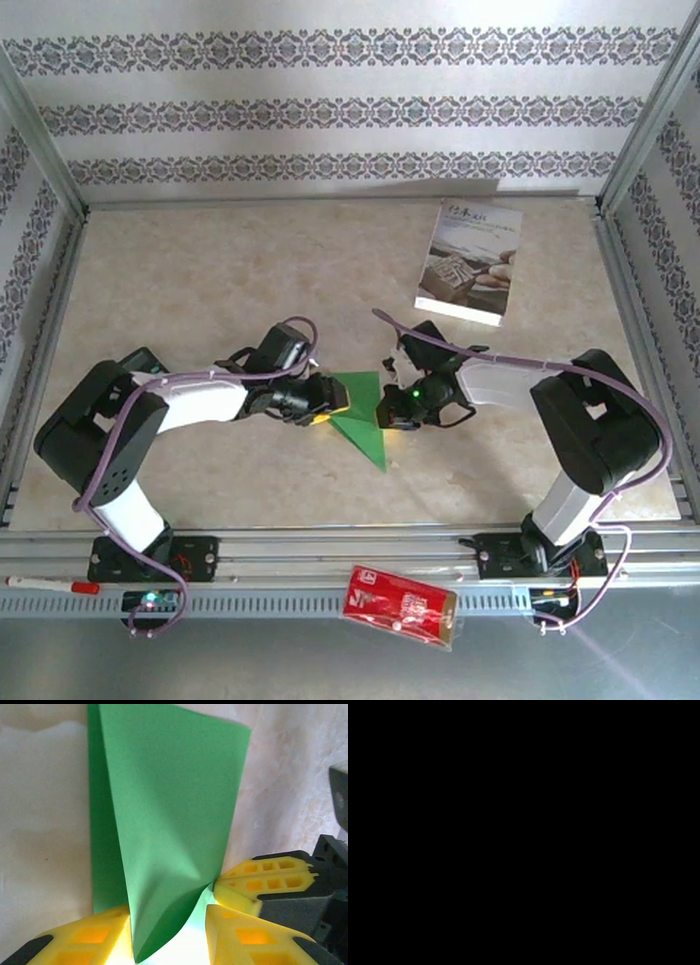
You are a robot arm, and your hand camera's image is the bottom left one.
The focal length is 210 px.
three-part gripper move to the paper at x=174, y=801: 1 millimetre to the right, 41 millimetres up and 32 millimetres forward
